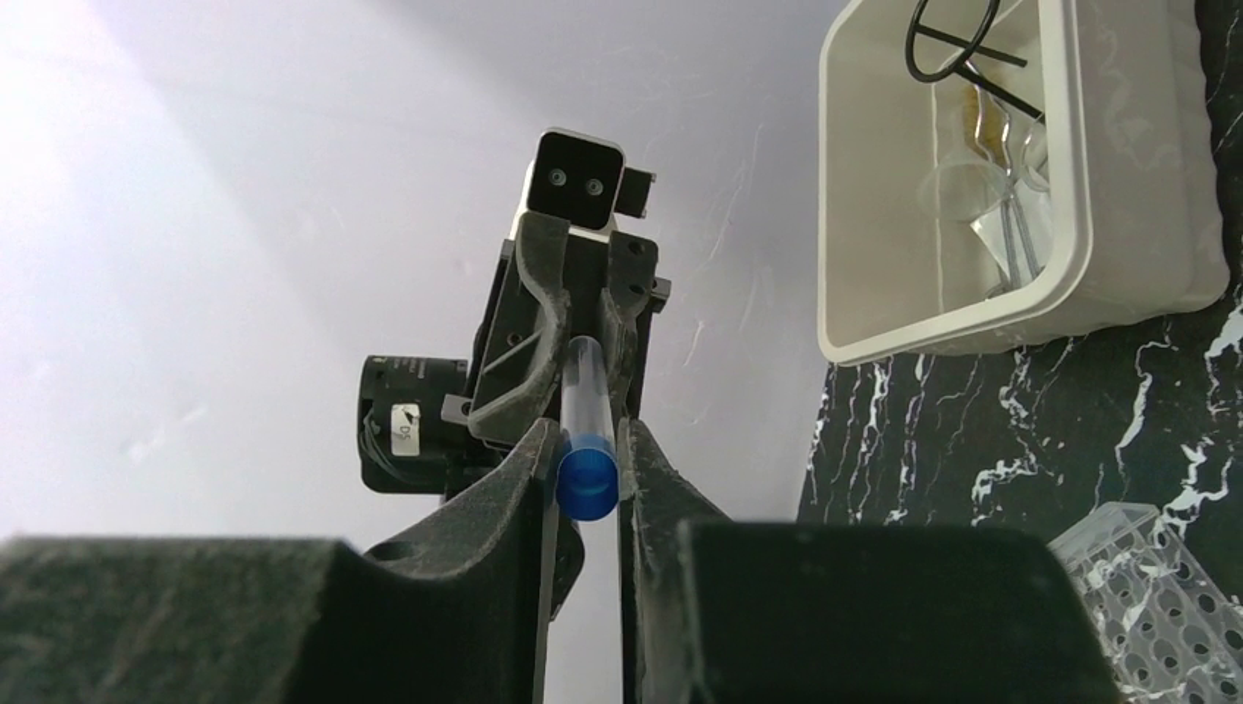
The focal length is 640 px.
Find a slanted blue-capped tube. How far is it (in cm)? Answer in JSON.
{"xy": [588, 462], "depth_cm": 12.9}
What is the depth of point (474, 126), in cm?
65.1
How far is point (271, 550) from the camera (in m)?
0.033
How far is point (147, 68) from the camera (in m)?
0.578
